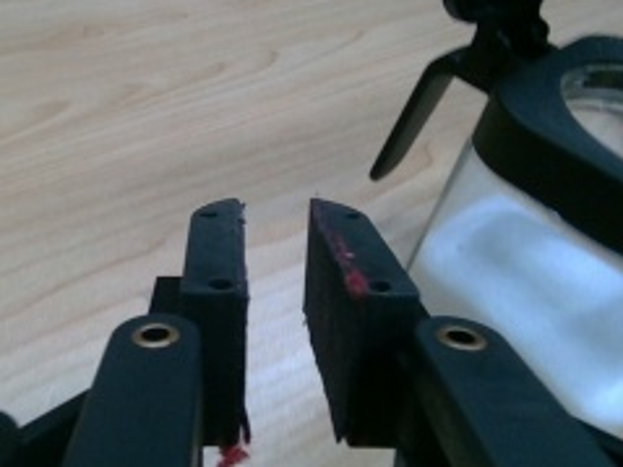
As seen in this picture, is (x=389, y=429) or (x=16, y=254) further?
(x=16, y=254)

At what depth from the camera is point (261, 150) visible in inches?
9.38

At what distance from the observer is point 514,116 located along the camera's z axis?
0.431ft

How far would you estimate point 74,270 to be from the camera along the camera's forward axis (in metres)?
0.175

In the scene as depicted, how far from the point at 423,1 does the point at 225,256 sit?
35.1 cm

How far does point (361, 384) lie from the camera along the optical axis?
81 millimetres

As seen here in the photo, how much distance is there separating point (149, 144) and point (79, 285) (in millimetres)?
77

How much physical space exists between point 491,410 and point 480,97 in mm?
268

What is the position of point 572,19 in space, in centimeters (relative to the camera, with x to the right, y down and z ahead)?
(17.2, -14.4, 40.7)

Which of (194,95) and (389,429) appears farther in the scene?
(194,95)

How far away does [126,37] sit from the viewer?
28.3cm

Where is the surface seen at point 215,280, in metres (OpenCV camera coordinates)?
(-0.014, 0.007, 0.078)

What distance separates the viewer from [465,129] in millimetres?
281

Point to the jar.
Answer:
(579,283)

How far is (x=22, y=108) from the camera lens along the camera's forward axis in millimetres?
225

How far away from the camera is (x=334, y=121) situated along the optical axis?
26.5 centimetres

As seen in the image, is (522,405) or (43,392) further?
(43,392)
